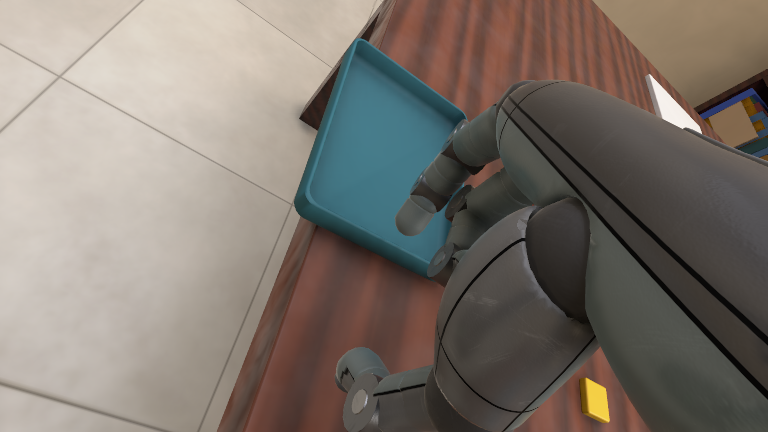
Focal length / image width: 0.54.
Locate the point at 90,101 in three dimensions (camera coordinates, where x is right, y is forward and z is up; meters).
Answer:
(-0.675, 0.982, 0.263)

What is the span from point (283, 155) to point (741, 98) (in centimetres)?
258.4

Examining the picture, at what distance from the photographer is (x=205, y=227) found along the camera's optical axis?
1.02m

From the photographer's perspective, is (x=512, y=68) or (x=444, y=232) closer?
(x=444, y=232)

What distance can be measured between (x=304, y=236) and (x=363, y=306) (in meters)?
0.06

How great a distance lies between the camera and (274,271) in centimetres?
107.4

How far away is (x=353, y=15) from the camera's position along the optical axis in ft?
5.69

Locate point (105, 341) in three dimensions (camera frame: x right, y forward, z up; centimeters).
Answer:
(-53.1, 81.4, -23.9)

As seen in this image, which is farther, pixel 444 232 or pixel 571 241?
pixel 444 232

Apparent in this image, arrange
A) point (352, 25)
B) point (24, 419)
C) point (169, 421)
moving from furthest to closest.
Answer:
point (352, 25), point (169, 421), point (24, 419)

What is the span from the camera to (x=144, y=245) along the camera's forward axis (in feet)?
3.03

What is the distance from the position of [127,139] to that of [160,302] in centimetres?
39.5

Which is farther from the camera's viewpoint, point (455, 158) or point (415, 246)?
point (415, 246)

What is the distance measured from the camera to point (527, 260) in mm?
86

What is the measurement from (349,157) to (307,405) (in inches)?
6.86

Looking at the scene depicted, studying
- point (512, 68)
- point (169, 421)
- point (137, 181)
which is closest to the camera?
point (512, 68)

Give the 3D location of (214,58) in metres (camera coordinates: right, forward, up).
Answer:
(-0.492, 1.238, 0.457)

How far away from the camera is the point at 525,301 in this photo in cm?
8.6

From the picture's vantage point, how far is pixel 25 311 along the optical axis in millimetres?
764

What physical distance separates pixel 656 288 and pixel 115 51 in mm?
1302

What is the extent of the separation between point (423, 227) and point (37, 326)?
86.5cm

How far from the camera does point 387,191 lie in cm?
33.2

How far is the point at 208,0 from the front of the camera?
4.315ft
